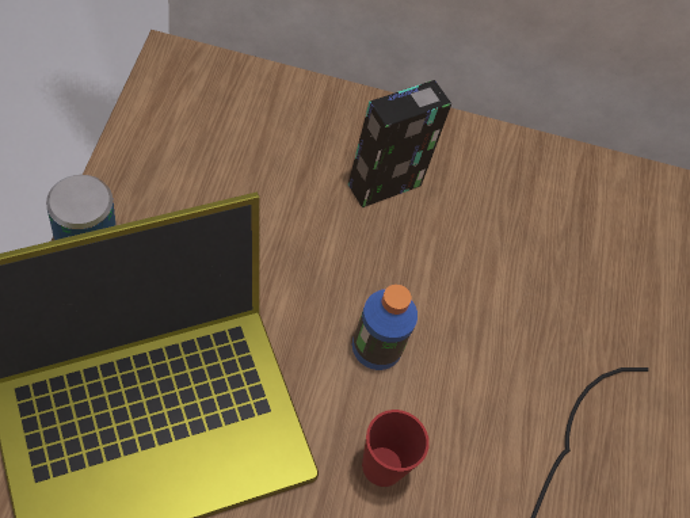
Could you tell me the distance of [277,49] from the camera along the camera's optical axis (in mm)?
1456

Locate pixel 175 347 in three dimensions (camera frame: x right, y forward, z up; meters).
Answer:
(-0.195, 1.064, -0.102)

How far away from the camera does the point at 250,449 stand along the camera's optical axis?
1017 mm

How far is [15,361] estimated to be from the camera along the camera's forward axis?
39.17 inches

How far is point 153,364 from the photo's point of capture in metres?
1.051

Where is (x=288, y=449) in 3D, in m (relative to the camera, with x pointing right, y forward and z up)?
(-0.063, 1.024, -0.209)

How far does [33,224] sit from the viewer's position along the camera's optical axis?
210.1 centimetres

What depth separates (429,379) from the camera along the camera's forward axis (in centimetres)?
110.6

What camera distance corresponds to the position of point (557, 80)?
54.59 inches

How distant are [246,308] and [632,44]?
0.656 meters

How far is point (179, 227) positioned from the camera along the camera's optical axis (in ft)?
3.100

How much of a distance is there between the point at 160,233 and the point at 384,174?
0.337 m

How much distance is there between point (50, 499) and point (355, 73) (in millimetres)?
809

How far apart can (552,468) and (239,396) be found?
1.186 feet
